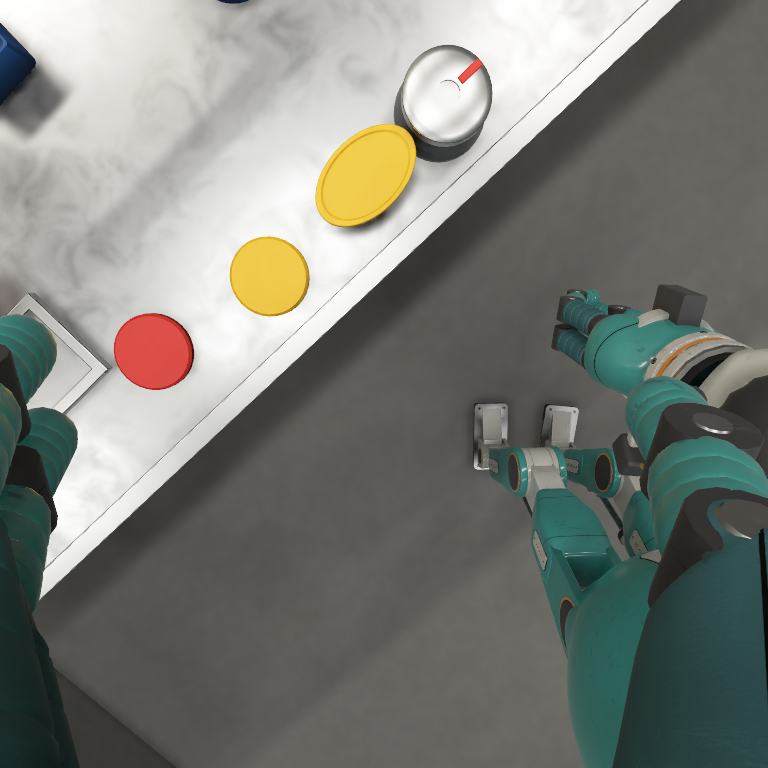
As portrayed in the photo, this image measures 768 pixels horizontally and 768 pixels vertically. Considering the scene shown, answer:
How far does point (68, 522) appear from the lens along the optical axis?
2.186ft

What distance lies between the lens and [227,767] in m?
1.75

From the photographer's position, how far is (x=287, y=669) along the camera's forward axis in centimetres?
168.9

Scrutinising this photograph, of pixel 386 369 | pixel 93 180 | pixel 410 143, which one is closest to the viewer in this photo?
pixel 410 143

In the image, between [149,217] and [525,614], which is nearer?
[149,217]

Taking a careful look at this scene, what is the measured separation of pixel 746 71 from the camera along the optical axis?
4.555 ft

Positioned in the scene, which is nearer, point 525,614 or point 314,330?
point 314,330

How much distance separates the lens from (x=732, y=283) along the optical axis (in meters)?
1.49

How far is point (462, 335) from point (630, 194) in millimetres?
585

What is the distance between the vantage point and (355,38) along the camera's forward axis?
0.57m

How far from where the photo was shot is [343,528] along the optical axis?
1602mm

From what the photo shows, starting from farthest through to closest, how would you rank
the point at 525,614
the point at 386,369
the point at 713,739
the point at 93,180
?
the point at 525,614, the point at 386,369, the point at 93,180, the point at 713,739

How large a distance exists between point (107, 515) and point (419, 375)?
99.7 centimetres

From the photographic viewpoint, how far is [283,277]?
1.986ft

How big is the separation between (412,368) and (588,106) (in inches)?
32.60

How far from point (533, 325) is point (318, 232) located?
3.351 feet

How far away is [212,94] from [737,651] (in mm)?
661

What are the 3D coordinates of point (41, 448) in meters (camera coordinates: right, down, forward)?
(-0.073, 0.014, 0.113)

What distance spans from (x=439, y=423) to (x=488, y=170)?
1.03m

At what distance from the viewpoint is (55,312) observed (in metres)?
0.61

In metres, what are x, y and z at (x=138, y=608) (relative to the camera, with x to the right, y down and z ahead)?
(-0.753, 0.688, 1.634)

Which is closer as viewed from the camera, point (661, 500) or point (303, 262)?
point (661, 500)

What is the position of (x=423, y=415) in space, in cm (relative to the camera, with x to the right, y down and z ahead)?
(11.4, 9.1, 154.2)
